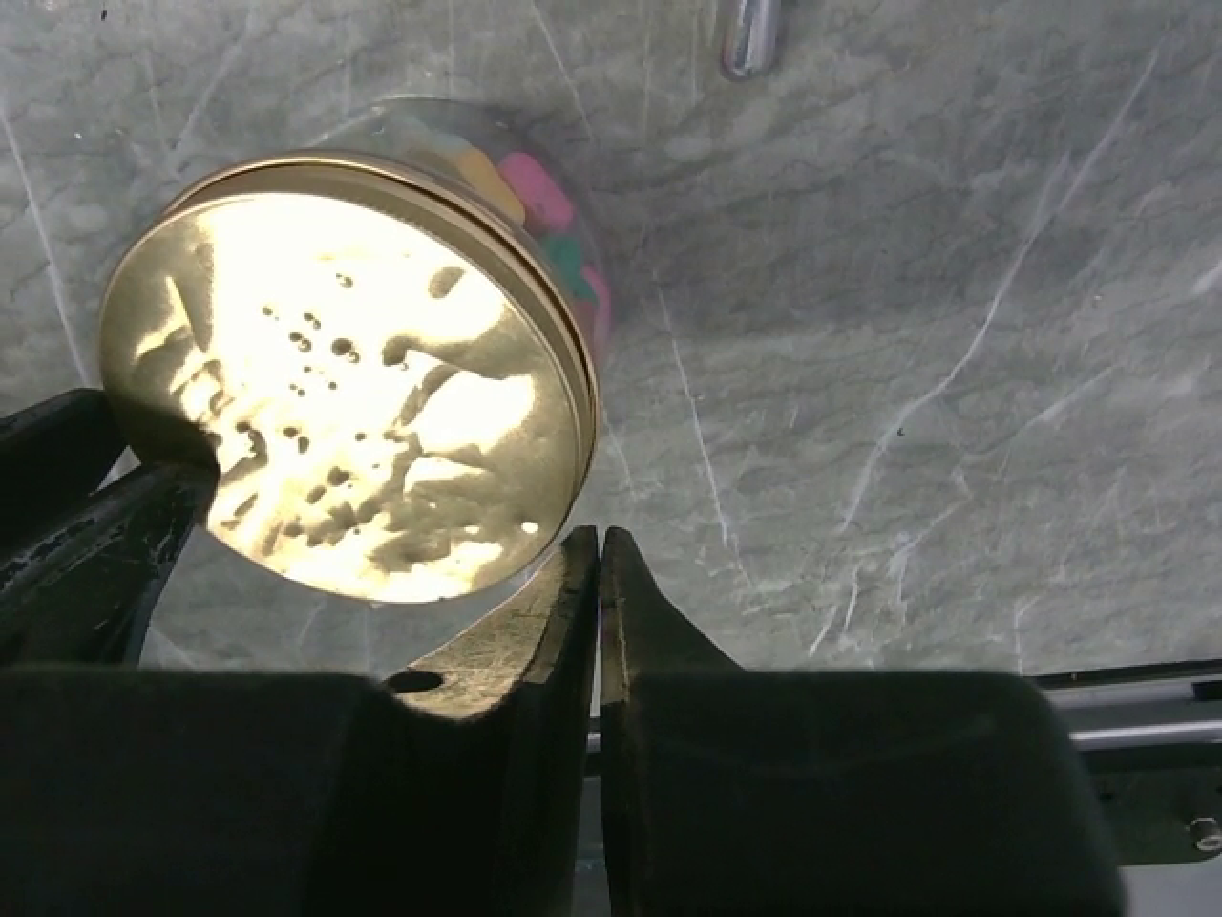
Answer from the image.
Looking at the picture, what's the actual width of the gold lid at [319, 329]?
7.8 centimeters

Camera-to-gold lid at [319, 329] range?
11.5 centimeters

